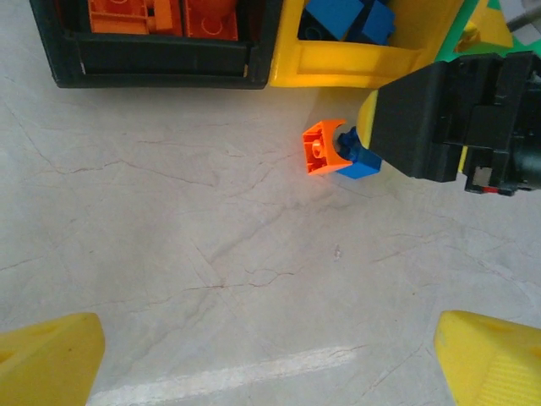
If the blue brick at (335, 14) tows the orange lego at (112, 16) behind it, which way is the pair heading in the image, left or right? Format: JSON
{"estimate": "right"}
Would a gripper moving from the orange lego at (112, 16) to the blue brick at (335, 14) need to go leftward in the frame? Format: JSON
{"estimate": "no"}
